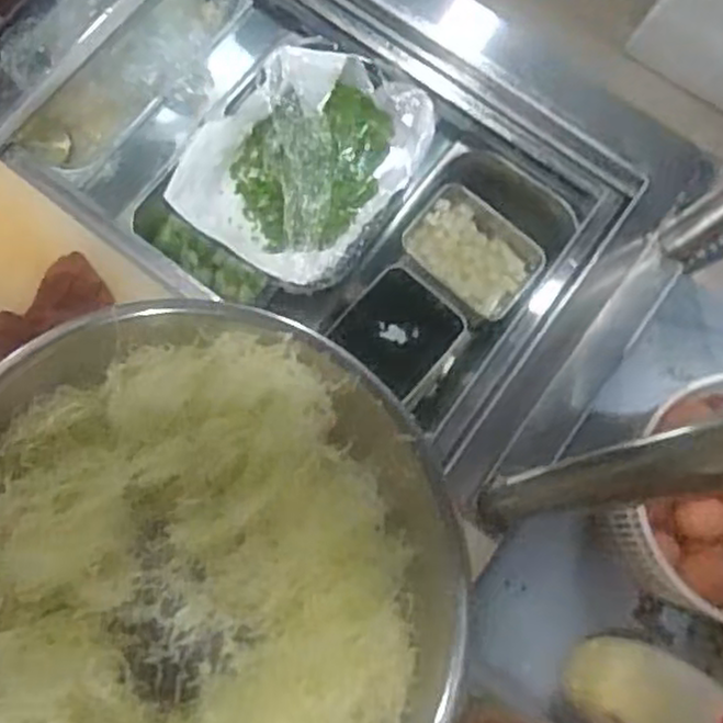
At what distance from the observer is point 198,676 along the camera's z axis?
1.873 feet

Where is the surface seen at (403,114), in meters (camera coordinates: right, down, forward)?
(0.037, -0.242, 0.782)

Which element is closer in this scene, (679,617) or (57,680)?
(57,680)

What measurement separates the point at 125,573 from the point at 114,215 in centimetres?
35.1

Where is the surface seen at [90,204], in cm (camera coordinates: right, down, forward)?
(-25.9, -14.9, 71.0)

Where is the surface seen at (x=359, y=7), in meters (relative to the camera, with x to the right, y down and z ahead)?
(-0.006, -0.377, 0.832)

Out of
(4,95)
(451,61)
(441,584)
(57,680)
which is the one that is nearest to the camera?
(57,680)

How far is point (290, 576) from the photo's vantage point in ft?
1.884

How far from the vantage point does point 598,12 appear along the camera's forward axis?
5.937 feet

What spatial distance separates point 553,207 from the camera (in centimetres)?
85.3

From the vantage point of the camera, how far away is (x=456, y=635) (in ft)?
1.779

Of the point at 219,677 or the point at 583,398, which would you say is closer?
the point at 219,677

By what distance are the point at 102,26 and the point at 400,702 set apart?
685mm

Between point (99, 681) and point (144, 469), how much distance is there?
0.143 m

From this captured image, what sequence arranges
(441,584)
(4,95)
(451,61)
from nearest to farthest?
(441,584) < (4,95) < (451,61)

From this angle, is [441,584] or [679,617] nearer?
[441,584]

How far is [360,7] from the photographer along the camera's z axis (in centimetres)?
83.2

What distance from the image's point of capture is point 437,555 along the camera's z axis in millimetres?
560

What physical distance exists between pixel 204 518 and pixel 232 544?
0.028m

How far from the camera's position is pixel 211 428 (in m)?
0.567

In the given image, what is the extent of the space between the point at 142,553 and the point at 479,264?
491mm

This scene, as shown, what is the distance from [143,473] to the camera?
0.557 m

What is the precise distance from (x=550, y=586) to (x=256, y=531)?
0.402m
